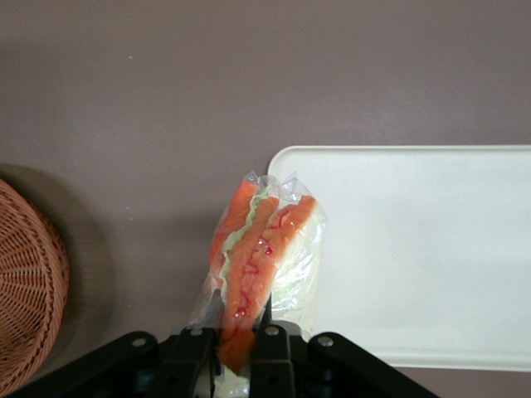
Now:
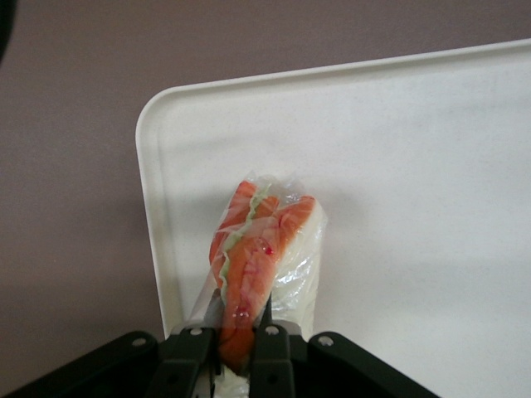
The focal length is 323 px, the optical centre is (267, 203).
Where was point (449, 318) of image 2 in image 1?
[435, 289]
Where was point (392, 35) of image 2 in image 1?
[417, 132]
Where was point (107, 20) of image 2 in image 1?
[256, 100]
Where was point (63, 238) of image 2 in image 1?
[202, 227]
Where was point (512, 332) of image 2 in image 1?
[467, 298]
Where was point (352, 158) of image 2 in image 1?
[390, 195]
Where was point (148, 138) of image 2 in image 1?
[273, 171]
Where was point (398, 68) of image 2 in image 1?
[419, 150]
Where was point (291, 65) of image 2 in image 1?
[362, 140]
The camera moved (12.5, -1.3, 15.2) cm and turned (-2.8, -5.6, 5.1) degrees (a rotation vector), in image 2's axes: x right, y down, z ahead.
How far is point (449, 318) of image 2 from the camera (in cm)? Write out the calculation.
Same point in image 1: (435, 289)
Lens distortion: small
Without the rotation = (435, 289) rotated by (2.8, 5.6, -5.1) degrees = (482, 260)
Parallax in y = 260 − 318 = -58 px
Pixels from centre = 260 − 203 = 57 px
Depth = (focal length × move down − pixels from centre × move ahead) ÷ parallax = (323 × (-1.3) − 57 × 15.2) ÷ (-58) = (-419.9 − 866.4) ÷ (-58) = -1286.3 ÷ (-58) = 22.2 cm
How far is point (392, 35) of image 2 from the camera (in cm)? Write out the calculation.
Same point in image 1: (417, 132)
Lens distortion: small
Without the rotation = (417, 132) rotated by (2.8, 5.6, -5.1) degrees = (451, 96)
Parallax in y = 96 − 35 = 61 px
Pixels from centre = 96 − 203 = -107 px
Depth = (focal length × move down − pixels from centre × move ahead) ÷ parallax = (323 × (-1.3) − (-107) × 15.2) ÷ 61 = (-419.9 − (-1626.4)) ÷ 61 = 1206.5 ÷ 61 = 19.8 cm
